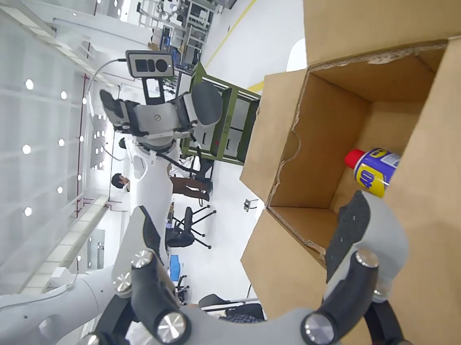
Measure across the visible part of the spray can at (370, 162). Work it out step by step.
True span ≈ 6.0 cm
Edge pixels: (360, 184), (378, 148)
Span in the image = sqrt((378 - 360)^2 + (184 - 148)^2) = 40 px
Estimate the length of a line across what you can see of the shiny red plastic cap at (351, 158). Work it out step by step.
True span ≈ 3.1 cm
Edge pixels: (347, 165), (359, 149)
Span in the image = sqrt((359 - 347)^2 + (165 - 149)^2) = 20 px
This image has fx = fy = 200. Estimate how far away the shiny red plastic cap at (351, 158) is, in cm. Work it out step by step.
Depth = focal length * true span / span in the image = 200 * 3.1 / 20 = 31.0 cm
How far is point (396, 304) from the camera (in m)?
0.15
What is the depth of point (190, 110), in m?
0.28
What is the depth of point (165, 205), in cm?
42.8
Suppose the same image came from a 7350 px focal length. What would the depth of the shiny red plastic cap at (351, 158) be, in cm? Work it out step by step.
Depth = focal length * true span / span in the image = 7350 * 3.1 / 20 = 1139.2 cm
